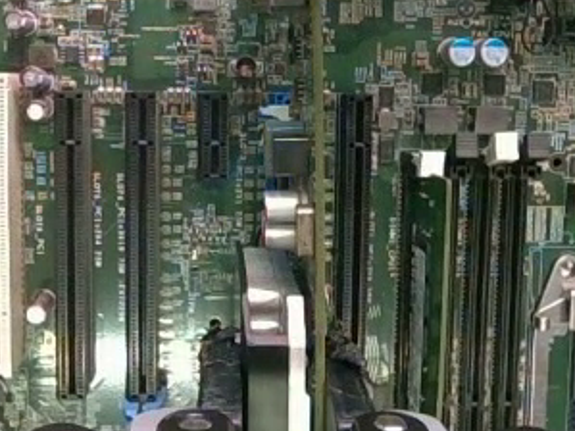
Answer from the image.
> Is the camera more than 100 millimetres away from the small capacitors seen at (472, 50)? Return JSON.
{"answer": true}
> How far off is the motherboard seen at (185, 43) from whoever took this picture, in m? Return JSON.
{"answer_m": 0.215}
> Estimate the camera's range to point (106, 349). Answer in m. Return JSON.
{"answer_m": 0.229}
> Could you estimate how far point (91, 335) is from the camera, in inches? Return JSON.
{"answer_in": 8.9}
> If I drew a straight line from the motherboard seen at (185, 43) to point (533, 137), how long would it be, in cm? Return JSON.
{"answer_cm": 10.2}
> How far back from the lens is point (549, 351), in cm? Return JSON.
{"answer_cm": 24.1}
